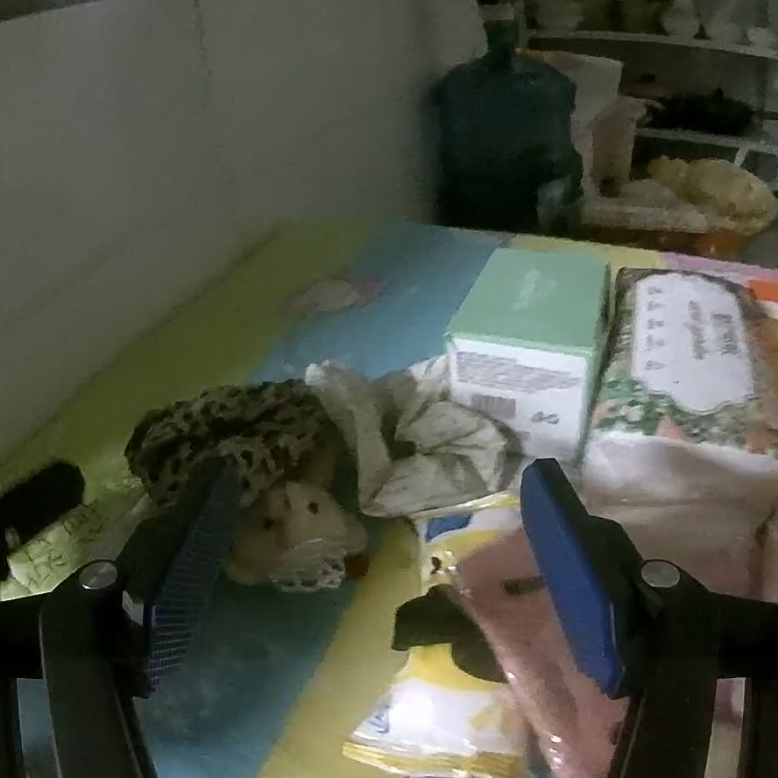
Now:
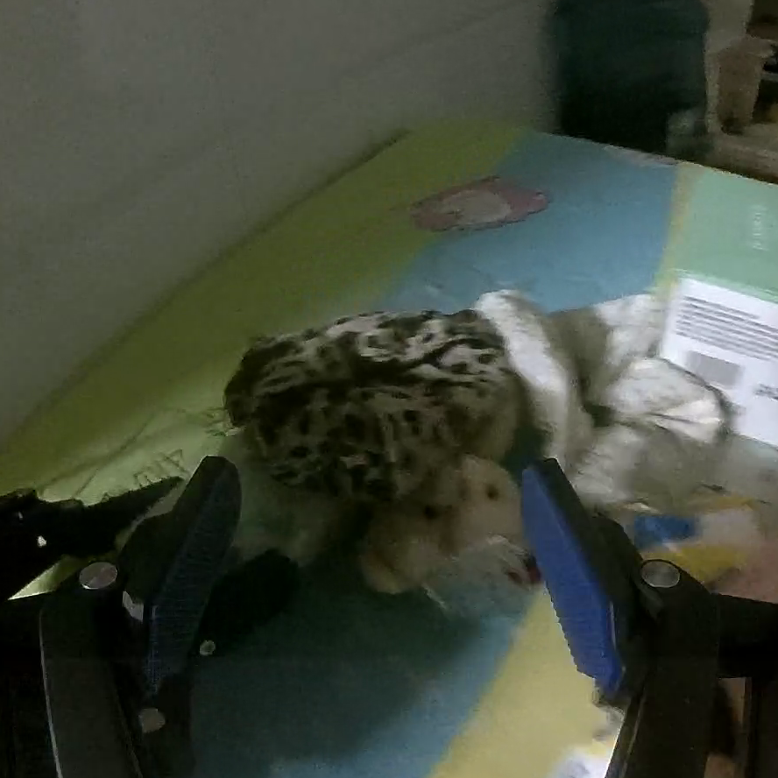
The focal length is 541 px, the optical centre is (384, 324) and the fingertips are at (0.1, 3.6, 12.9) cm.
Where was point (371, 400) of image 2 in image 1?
[219, 445]
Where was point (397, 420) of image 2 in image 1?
[236, 458]
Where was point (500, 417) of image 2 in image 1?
[322, 453]
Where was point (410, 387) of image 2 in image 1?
[253, 437]
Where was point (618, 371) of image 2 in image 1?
[418, 414]
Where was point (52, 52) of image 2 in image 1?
out of view
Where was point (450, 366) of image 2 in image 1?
[280, 420]
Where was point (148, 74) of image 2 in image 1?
[56, 196]
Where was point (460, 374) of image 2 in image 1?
[287, 425]
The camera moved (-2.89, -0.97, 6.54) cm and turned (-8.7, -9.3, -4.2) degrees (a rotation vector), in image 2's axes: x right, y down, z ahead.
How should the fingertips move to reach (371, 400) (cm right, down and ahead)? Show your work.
In image 1: (219, 445)
Lens distortion: too large to triangulate
Depth ≈ 14.1 cm
Right of the camera = (x - centre x) * depth / focal length = (371 - 384) * 14.1 / 541 = -0.3 cm
Down from the camera = (y - centre y) * depth / focal length = (400 - 324) * 14.1 / 541 = 2.0 cm
From the fingertips = (right, down, depth) - fingertips = (-0.3, 2.0, 14.1) - (0.1, 3.6, 12.9) = (-0.4, -1.6, 1.2) cm
Between the fingers? no
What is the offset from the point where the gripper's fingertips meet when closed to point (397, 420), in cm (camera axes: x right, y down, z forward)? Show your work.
In image 1: (236, 458)
Lens distortion: too large to triangulate
Depth ≈ 13.7 cm
Right of the camera = (x - centre x) * depth / focal length = (397 - 384) * 13.7 / 541 = 0.3 cm
Down from the camera = (y - centre y) * depth / focal length = (420 - 324) * 13.7 / 541 = 2.4 cm
From the fingertips = (right, down, depth) - fingertips = (0.3, 2.4, 13.7) - (0.1, 3.6, 12.9) = (0.2, -1.2, 0.8) cm
Between the fingers? maybe
